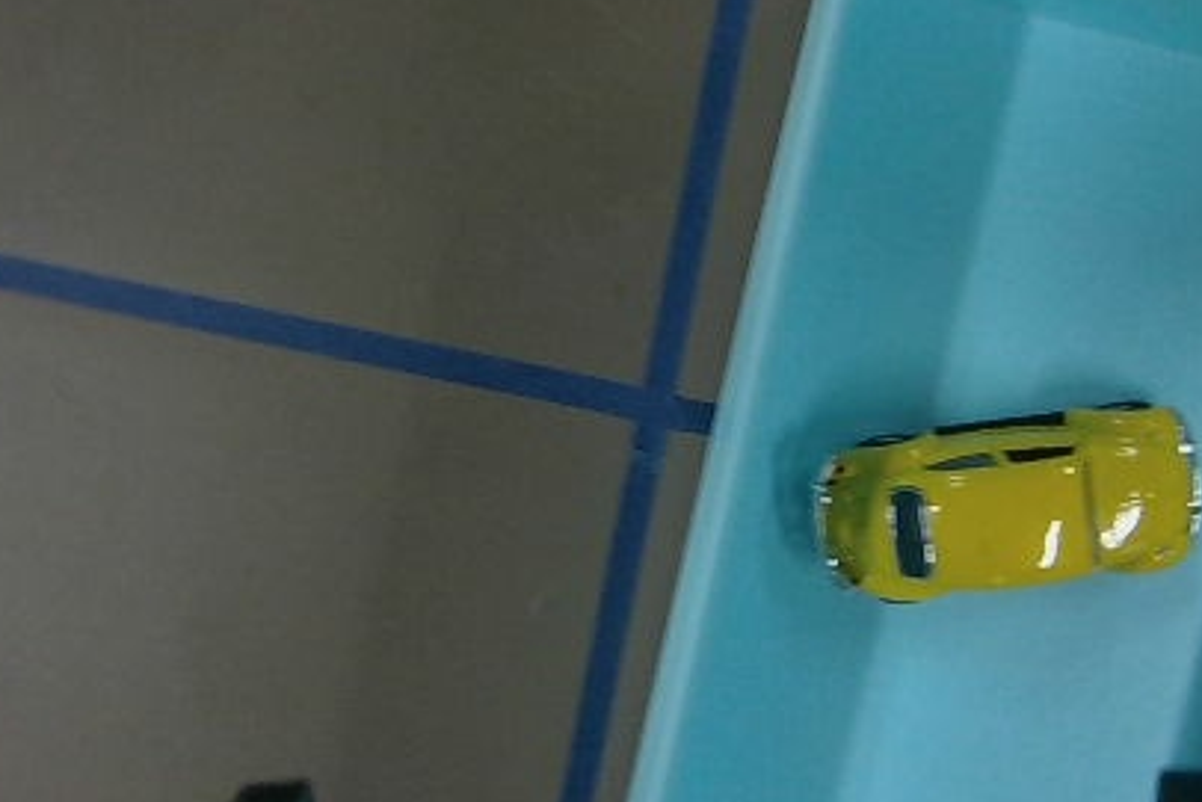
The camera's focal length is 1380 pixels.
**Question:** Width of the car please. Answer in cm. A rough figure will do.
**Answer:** ~5 cm.

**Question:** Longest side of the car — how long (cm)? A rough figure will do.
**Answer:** ~11 cm.

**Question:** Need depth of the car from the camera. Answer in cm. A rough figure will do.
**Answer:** ~38 cm.

